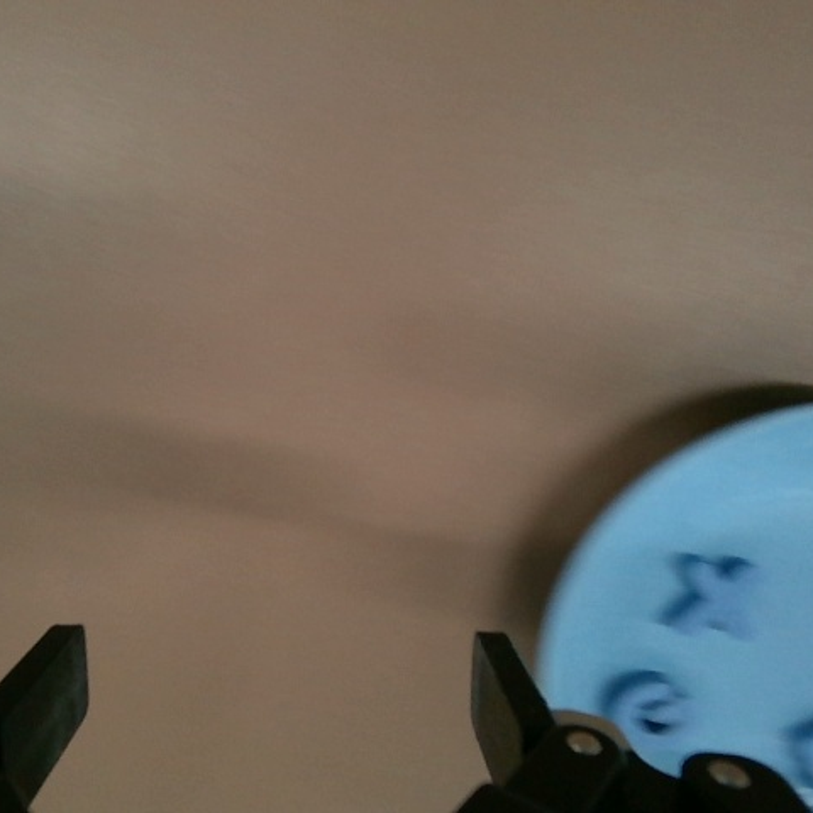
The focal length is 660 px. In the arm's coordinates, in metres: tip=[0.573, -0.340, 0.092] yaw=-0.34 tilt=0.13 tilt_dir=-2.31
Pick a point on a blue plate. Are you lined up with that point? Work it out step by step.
Blue plate: pixel (702, 622)
Going straight down, the gripper lands at: (309, 518)
Error right in the image ≈ 0.152 m
Error up in the image ≈ -0.039 m
Image right, in the arm's axes = (cos(yaw), sin(yaw)) = (cos(-0.34), sin(-0.34)) = (0.943, -0.333)
Image up, in the arm's axes = (-sin(yaw), cos(yaw)) = (0.333, 0.943)
Move = error right · image right + error up · image up = 0.152 · (0.943, -0.333) + (-0.039) · (0.333, 0.943) = (0.130, -0.087) m
Goal = tip + move = (0.573, -0.340) + (0.130, -0.087) = (0.703, -0.427) m
Distance to move = √(0.130² + (-0.087)²) = 0.156 m
Lined up (within 0.02 m)? 0.156 ≥ 0.02, so no
